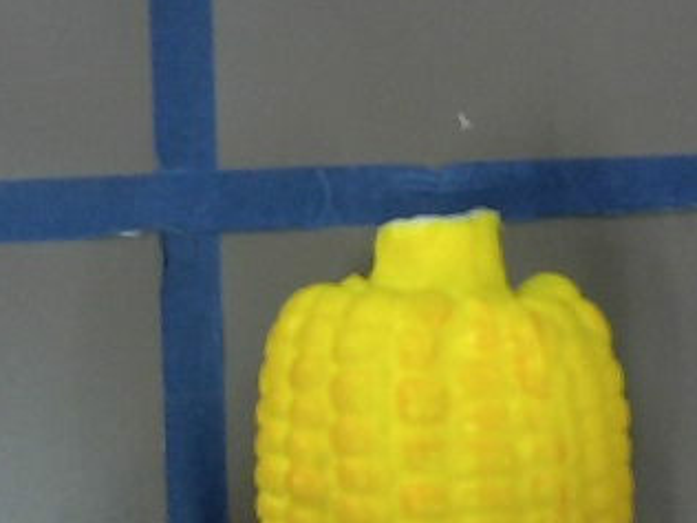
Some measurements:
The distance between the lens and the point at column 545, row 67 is 7 in.
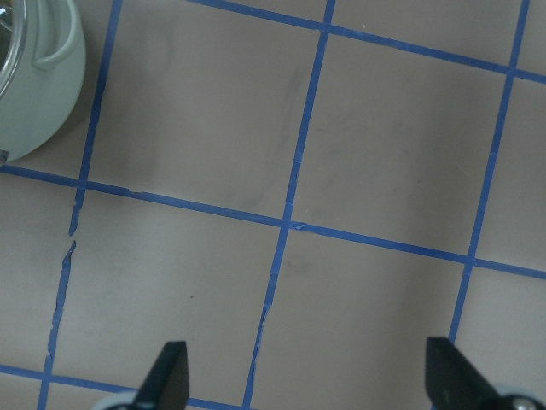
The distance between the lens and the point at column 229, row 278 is 19 in.
